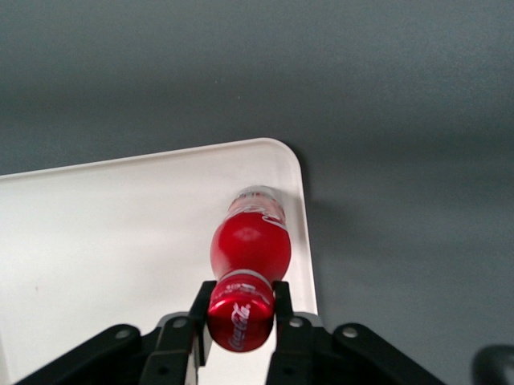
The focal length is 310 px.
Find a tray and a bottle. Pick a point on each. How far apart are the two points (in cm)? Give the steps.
Tray: at (106, 240), depth ~ 32.2 cm
Bottle: at (250, 246), depth ~ 16.2 cm
Offset across the image ~ 15.8 cm
Depth offset = 32.2 - 16.2 = 16.0 cm
Straight-line distance = sqrt(offset across the image**2 + depth offset**2) = sqrt(15.8**2 + 16.0**2) = 22.5 cm
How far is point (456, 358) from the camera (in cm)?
29.6
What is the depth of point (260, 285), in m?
0.125
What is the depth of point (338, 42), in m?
0.275
